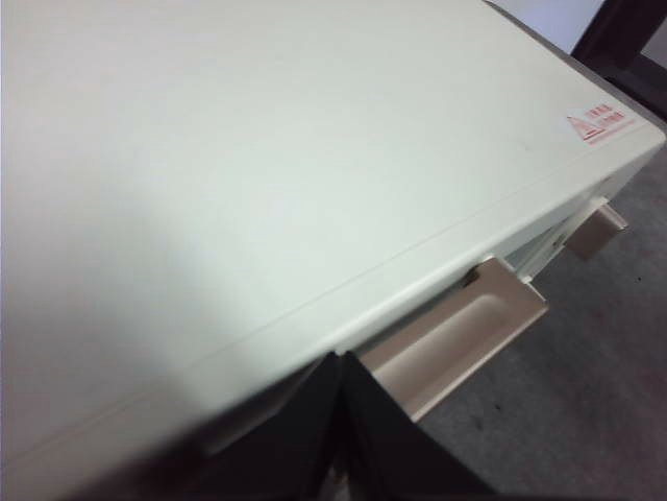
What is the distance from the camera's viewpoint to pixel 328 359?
114 mm

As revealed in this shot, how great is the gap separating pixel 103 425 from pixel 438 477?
7.2cm

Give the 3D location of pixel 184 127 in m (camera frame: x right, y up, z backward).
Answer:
(-0.053, 0.042, -0.160)

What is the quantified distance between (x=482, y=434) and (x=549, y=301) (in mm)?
160

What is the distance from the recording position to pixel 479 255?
6.24 inches

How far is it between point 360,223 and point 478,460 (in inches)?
9.84

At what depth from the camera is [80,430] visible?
0.099 m

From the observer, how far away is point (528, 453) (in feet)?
1.116

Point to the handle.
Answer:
(459,334)

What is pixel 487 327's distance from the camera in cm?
15.2

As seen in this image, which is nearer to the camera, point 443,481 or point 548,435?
point 443,481

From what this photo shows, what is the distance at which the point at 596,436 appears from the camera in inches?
14.26

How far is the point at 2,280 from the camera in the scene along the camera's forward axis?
0.383 ft

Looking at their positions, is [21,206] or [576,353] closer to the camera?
[21,206]

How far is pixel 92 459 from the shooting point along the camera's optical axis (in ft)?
0.317

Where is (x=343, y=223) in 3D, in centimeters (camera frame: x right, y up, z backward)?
(0.1, 0.9, -14.9)

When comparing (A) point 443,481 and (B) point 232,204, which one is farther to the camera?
(B) point 232,204

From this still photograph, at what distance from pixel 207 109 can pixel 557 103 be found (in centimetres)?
16.3
